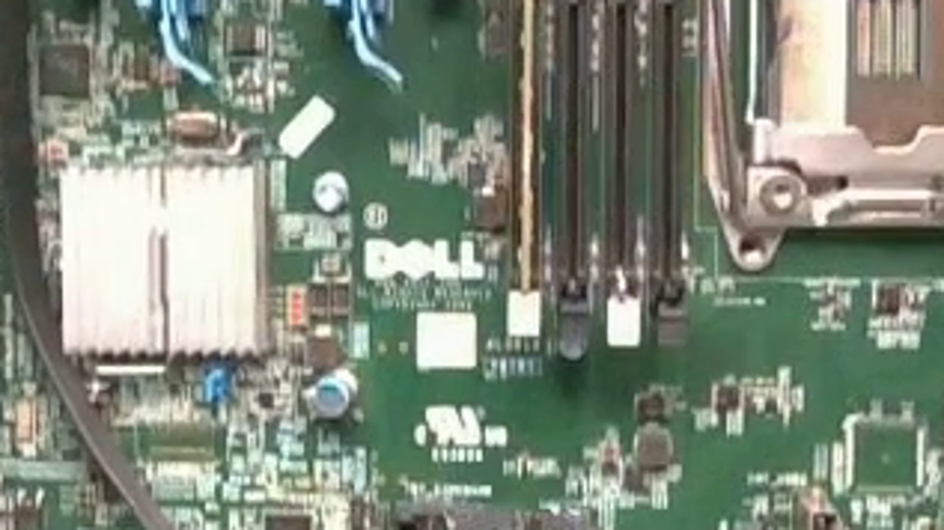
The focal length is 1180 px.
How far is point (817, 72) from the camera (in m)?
0.255
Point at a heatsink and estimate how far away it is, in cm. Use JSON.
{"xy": [162, 236], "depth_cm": 26.1}
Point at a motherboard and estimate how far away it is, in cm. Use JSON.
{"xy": [632, 99], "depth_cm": 25.9}
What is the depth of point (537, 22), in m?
0.260
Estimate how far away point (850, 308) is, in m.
0.259
